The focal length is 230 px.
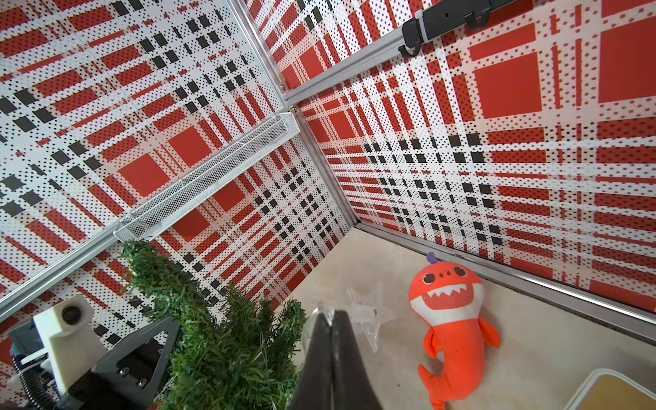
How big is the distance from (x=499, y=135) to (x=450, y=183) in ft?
0.47

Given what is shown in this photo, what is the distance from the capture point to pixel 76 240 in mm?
487

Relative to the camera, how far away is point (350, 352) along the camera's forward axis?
0.240ft

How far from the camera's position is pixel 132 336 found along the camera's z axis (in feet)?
0.80

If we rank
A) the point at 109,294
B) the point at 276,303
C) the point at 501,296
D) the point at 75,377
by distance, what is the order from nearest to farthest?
1. the point at 75,377
2. the point at 501,296
3. the point at 109,294
4. the point at 276,303

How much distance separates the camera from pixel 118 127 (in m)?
0.50

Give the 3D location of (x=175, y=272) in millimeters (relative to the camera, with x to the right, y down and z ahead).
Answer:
(-168, 72, 250)

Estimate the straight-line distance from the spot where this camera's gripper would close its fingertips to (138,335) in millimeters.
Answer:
267

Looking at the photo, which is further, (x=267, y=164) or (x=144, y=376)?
(x=267, y=164)

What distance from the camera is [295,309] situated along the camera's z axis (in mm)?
300

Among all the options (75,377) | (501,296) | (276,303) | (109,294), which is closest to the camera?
(75,377)

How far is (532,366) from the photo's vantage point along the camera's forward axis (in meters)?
0.34

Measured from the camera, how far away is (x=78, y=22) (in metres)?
0.45

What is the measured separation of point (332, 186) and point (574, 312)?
62.6cm

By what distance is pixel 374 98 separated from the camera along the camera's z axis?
470 millimetres

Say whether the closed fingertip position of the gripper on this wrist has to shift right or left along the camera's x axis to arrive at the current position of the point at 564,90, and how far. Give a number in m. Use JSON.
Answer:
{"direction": "right", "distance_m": 0.274}

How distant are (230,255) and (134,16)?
22.01 inches

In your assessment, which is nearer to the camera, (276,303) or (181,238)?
(181,238)

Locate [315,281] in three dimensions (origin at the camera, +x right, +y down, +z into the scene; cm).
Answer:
(-4.6, 23.1, 71.3)

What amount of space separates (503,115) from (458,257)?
34.4cm

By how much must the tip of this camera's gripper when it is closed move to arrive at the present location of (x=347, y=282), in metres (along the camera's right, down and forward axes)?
(0.050, 0.161, 0.550)

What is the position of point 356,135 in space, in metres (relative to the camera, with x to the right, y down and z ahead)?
(0.067, -0.158, 0.587)

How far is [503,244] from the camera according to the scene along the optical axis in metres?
0.48

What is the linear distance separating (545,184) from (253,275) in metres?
0.72

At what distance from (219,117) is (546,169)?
68.8cm

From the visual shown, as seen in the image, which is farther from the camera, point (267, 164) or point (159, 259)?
point (267, 164)

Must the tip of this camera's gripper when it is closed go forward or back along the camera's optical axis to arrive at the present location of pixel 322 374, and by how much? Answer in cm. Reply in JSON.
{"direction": "back", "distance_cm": 3.0}
